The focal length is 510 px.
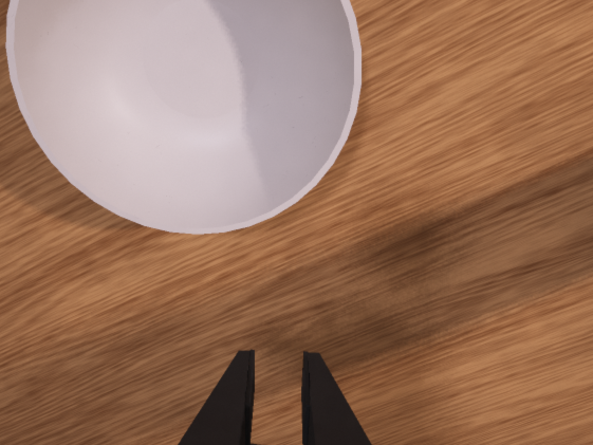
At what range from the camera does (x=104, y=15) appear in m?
0.22

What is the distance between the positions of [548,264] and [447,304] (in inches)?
2.46

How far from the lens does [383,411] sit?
359 mm

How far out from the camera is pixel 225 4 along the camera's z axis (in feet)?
0.75

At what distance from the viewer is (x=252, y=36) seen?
23.6cm

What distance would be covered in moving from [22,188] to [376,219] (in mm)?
197

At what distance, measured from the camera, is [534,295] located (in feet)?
1.04

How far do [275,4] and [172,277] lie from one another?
165mm

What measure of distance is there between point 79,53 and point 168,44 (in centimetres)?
4.0

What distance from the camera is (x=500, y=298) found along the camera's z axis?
1.040 feet

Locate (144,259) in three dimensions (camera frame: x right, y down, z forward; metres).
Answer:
(-0.090, 0.022, 0.295)

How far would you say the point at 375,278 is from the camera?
30.7cm

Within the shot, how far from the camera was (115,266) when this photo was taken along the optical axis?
29.7cm

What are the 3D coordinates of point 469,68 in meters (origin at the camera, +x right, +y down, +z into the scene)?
(0.085, -0.076, 0.251)

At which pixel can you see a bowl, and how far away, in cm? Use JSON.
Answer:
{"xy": [186, 82], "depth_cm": 24.5}
